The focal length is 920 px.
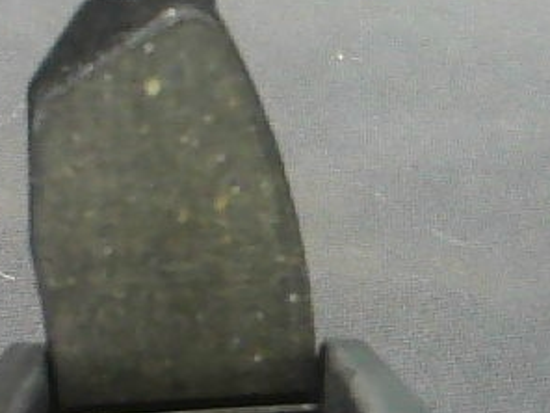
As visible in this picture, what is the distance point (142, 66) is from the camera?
11.3cm

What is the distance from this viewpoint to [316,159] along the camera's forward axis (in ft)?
1.555

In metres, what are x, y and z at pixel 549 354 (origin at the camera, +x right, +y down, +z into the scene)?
(0.115, 0.062, 0.403)

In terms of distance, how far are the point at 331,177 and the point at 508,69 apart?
0.153 metres

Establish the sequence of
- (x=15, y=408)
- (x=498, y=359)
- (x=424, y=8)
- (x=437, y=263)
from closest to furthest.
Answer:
(x=15, y=408), (x=498, y=359), (x=437, y=263), (x=424, y=8)

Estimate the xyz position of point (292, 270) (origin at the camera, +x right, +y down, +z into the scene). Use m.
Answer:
(0.002, 0.008, 0.118)

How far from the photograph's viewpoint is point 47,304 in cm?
11.4

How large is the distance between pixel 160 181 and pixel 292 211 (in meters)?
0.017

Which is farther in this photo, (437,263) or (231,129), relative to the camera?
(437,263)

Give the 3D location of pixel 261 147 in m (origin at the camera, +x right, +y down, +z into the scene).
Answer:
(-0.002, -0.007, 0.117)

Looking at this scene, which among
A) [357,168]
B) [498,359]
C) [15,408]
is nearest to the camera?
[15,408]

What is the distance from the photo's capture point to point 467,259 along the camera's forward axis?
0.437 metres

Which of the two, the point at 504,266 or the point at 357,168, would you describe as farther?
the point at 357,168

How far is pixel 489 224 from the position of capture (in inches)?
17.96

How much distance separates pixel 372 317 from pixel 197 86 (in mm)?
302

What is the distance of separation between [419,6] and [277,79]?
130mm

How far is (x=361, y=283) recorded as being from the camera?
41.8 centimetres

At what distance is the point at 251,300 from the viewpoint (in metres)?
0.117

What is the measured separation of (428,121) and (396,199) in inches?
2.71

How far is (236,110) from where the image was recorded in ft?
0.380

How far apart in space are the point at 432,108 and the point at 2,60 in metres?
0.242

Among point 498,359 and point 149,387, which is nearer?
point 149,387

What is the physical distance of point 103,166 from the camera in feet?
0.375
